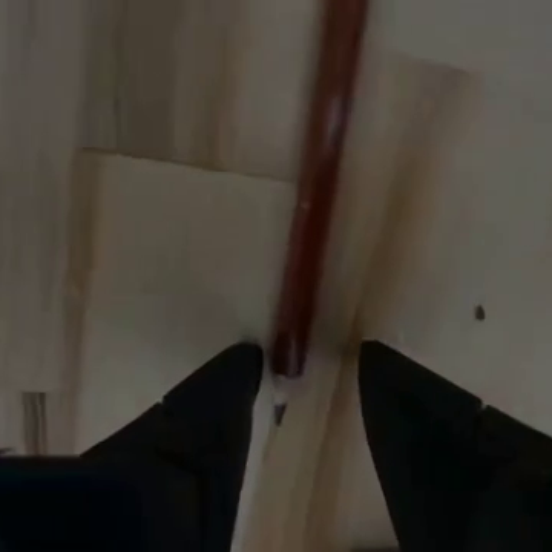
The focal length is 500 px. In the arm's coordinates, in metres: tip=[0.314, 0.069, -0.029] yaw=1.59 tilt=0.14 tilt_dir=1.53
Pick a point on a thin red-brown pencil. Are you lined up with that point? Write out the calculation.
Thin red-brown pencil: at (310, 184)
Spot straight below the gripper: (312, 367)
Error right in the picture ≈ -0.005 m
Error up in the picture ≈ 0.043 m
Picture right, in the arm's axes = (cos(yaw), sin(yaw)) = (cos(1.59), sin(1.59)) = (-0.019, 1.000)
Picture up, in the arm's axes = (-sin(yaw), cos(yaw)) = (-1.000, -0.019)
Move = error right · picture right + error up · picture up = -0.005 · (-0.019, 1.000) + 0.043 · (-1.000, -0.019) = (-0.043, -0.006) m
Target = tip + move = (0.314, 0.069) + (-0.043, -0.006) = (0.271, 0.063) m
Length of the move = √((-0.043)² + (-0.006)²) = 0.043 m
Lined up (within 0.02 m)? 0.043 ≥ 0.02, so no
